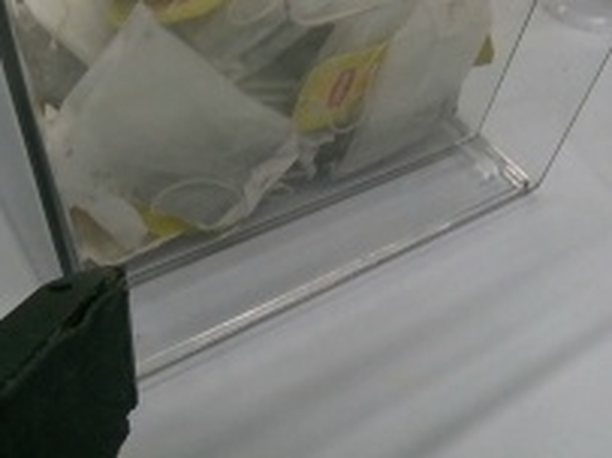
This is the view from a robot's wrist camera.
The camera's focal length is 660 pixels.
Is it more than 4 cm from the camera to pixel (34, 320)?
1: Yes 2: No

1: Yes

Report the depth value at pixel (333, 426).
1: 28.4 cm 2: 16.1 cm 3: 5.2 cm 4: 9.2 cm

2: 16.1 cm

pixel (435, 317) vs pixel (287, 441), which is further away
1: pixel (435, 317) 2: pixel (287, 441)

1: pixel (435, 317)

How far off is pixel (146, 372) from whoever took this picture?
1: 10.1 cm 2: 27.1 cm 3: 16.6 cm 4: 44.4 cm

3: 16.6 cm

camera to pixel (441, 332) distance pls
1: 8.0 cm 2: 12.1 cm 3: 5.3 cm 4: 18.4 cm

4: 18.4 cm

Depth reading at pixel (278, 281)?
1: 36.3 cm 2: 18.9 cm 3: 9.9 cm 4: 69.7 cm

2: 18.9 cm

